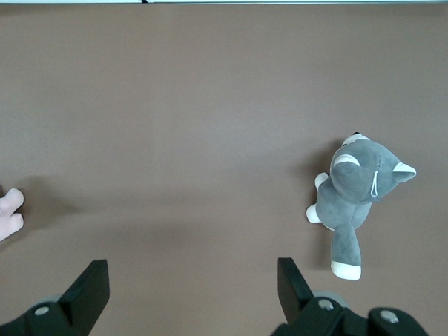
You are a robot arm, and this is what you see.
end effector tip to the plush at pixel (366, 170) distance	423 mm
